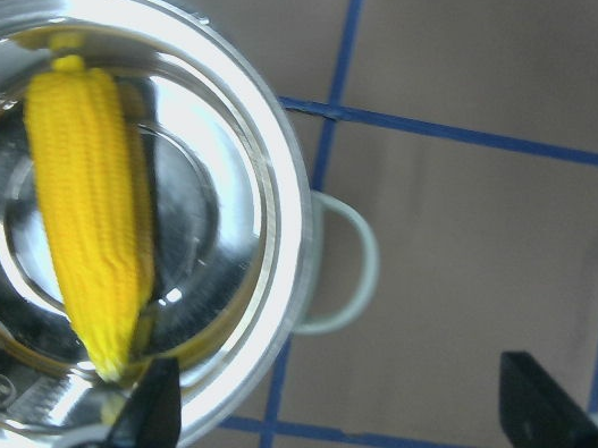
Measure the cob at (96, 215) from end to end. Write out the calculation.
Real size ≈ 17.2 cm
Edges: (70, 56), (123, 371)
Size in the image = √((123 - 70)² + (371 - 56)²) = 319 px
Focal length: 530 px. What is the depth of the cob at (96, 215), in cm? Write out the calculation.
Depth = focal length × real size / size in the image = 530 × 17.2 / 319 = 28.6 cm
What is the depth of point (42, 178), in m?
0.28
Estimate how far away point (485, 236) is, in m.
0.40
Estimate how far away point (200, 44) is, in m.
0.26
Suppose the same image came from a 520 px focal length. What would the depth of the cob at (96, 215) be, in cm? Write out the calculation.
Depth = focal length × real size / size in the image = 520 × 17.2 / 319 = 28.0 cm
